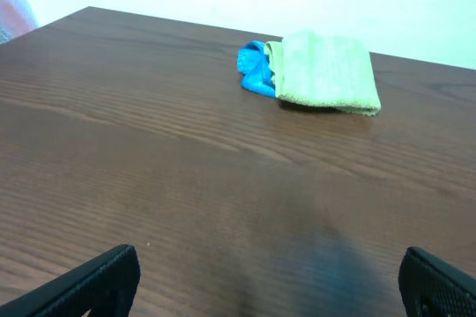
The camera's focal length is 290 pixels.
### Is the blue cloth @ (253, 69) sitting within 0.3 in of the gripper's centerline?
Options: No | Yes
No

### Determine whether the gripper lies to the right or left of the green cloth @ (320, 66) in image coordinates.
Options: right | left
left

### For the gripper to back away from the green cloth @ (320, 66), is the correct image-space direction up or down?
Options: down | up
down

